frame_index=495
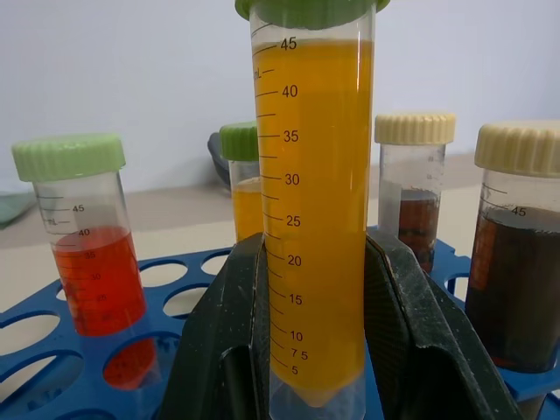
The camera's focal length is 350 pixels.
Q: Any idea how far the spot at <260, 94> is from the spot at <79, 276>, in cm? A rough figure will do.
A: Roughly 10 cm in a straight line.
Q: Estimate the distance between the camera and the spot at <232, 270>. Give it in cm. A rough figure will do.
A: Estimated at 7 cm.
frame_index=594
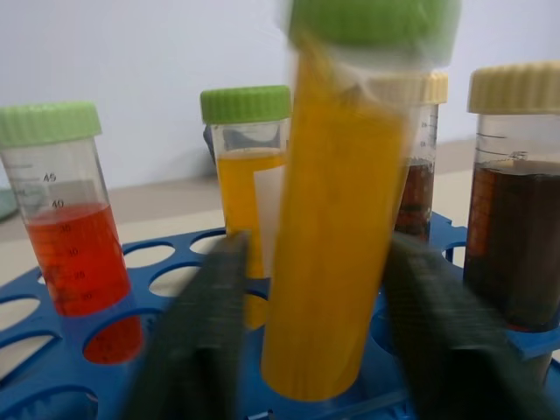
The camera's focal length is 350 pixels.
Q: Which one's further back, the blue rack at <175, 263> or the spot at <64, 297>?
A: The blue rack at <175, 263>, I'd say.
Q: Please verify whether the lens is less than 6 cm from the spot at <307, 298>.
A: No.
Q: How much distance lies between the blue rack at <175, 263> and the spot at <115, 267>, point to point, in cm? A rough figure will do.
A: Around 3 cm.
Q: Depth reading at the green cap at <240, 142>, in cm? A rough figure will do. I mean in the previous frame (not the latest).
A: Somewhere near 14 cm.
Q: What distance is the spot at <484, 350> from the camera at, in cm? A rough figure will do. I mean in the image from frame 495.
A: 6 cm from the camera.
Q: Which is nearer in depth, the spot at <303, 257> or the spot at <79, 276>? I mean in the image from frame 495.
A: The spot at <303, 257>, I think.
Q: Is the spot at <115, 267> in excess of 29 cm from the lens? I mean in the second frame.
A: No.
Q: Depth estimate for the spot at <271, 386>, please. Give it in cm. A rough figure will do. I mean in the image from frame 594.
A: 10 cm or so.
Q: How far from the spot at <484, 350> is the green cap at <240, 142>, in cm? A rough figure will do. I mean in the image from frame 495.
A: It comes to 11 cm.
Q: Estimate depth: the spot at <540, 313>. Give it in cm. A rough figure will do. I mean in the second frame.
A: 11 cm, roughly.
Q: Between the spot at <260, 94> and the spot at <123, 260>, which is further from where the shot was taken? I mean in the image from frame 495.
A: The spot at <123, 260> lies farther out.
